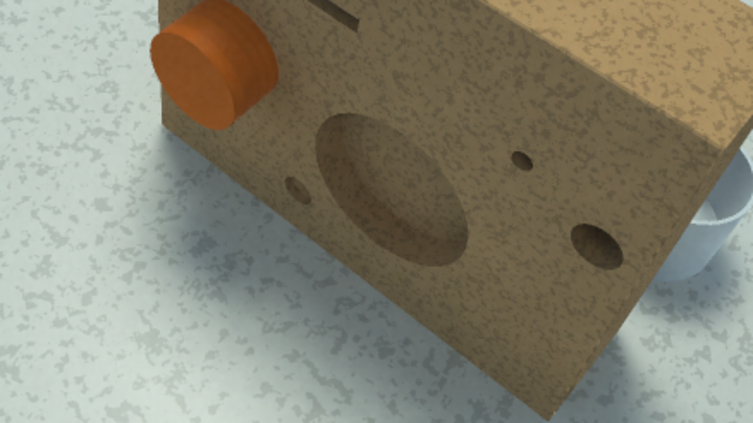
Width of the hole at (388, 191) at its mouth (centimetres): 5
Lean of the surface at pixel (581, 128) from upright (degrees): 0
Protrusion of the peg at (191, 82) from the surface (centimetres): 2
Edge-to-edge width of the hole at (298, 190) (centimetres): 1
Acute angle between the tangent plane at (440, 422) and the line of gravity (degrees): 90
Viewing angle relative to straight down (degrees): 35
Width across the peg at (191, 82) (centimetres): 3
